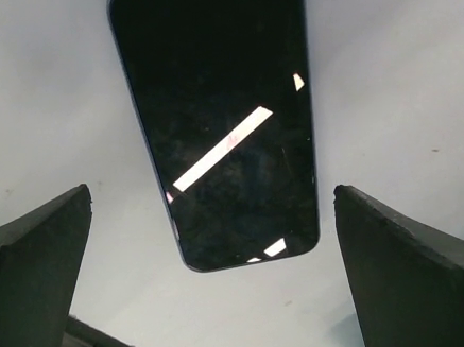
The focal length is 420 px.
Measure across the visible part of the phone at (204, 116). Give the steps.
True span ≈ 6.9 cm
Endpoints: (142, 128), (309, 98)
Span in pixels = sqrt((309 - 142)^2 + (128 - 98)^2) = 170 px
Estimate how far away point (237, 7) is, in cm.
14.6
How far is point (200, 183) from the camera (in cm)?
18.6
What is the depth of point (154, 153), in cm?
17.6
